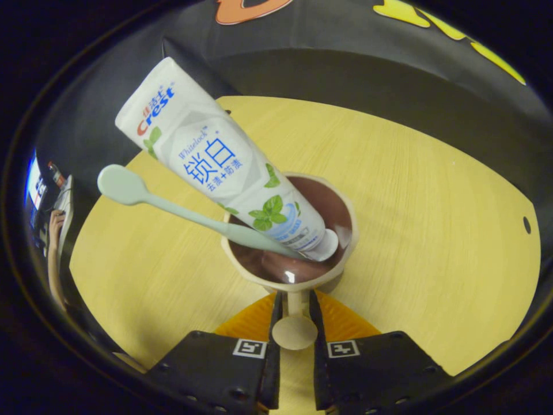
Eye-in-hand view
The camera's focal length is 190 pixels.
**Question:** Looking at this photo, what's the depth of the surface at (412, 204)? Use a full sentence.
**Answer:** The z-distance from the camera to the surface at (412, 204) is 0.229 meters.

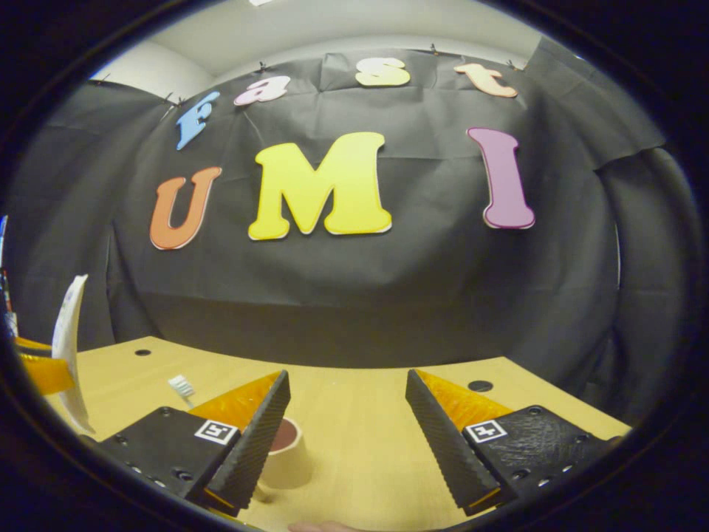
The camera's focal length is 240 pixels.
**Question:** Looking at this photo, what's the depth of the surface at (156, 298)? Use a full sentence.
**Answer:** The z-distance from the camera to the surface at (156, 298) is 0.543 meters.

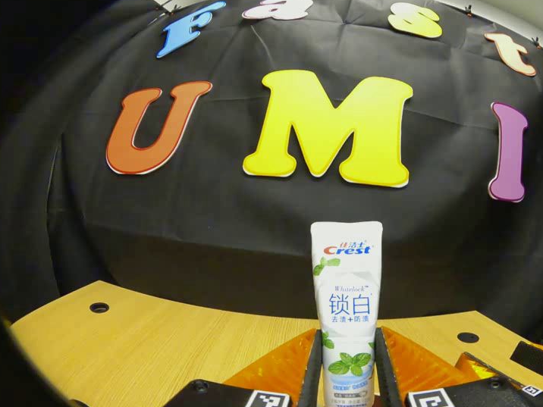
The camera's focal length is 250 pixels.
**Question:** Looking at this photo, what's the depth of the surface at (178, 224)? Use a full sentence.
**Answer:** The z-distance from the camera to the surface at (178, 224) is 0.504 meters.

